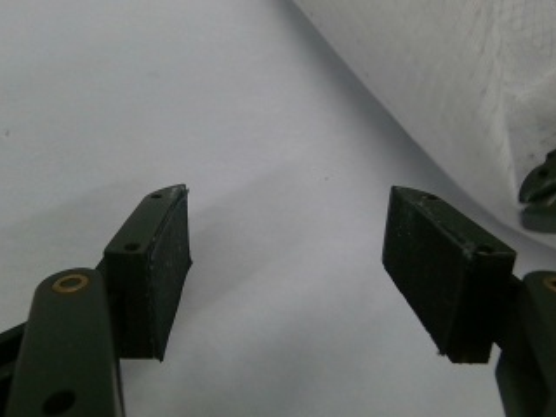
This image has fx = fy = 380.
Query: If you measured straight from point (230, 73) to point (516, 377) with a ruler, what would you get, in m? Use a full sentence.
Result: The estimated distance from point (516, 377) to point (230, 73) is 0.14m.
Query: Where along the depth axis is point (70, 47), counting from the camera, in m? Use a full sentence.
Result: In this image, the depth of point (70, 47) is roughly 0.14m.
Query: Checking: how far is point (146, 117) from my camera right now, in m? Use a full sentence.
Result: Point (146, 117) is at a depth of 0.14m.
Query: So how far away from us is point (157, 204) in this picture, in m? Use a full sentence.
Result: From the viewpoint of this photo, point (157, 204) is 0.09m away.
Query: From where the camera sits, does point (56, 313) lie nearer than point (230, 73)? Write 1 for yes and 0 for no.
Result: 1
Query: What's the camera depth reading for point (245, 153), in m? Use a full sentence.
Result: Measured from the camera, point (245, 153) is 0.15m away.
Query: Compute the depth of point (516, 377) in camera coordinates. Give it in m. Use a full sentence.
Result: Judging by eye, point (516, 377) is 0.07m from the camera.
